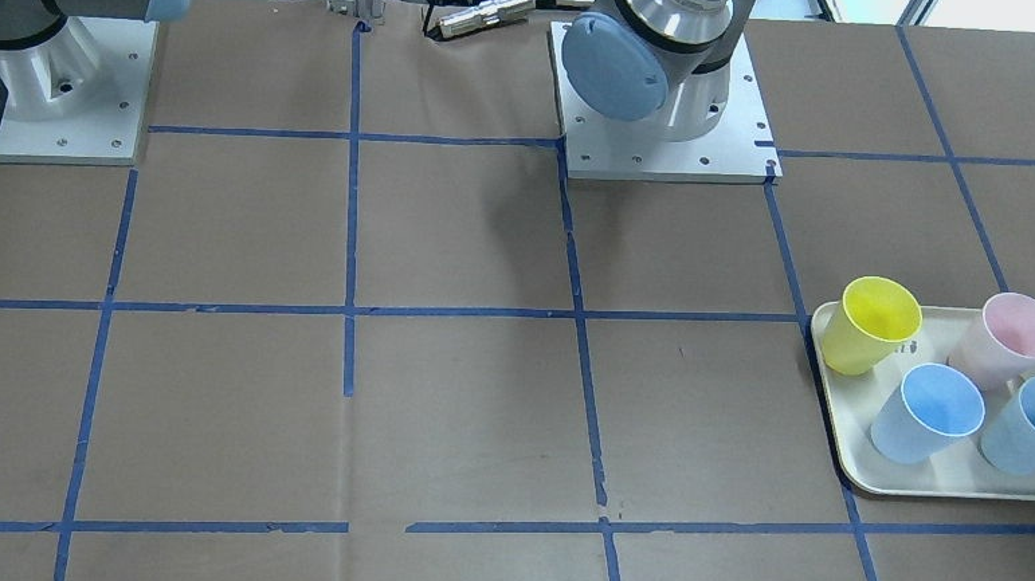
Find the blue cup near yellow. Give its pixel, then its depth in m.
(904, 430), 0.861 m
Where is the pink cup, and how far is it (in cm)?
(1014, 332), 93.8 cm
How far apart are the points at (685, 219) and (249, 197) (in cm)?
48.8
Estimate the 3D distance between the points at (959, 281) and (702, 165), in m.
0.305
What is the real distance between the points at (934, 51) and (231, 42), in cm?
90.4
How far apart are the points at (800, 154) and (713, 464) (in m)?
0.440
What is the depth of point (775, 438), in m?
0.921
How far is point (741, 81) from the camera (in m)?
1.145
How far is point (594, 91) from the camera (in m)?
0.934
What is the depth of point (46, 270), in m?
0.983
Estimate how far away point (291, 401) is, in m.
0.912
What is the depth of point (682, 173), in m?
1.080
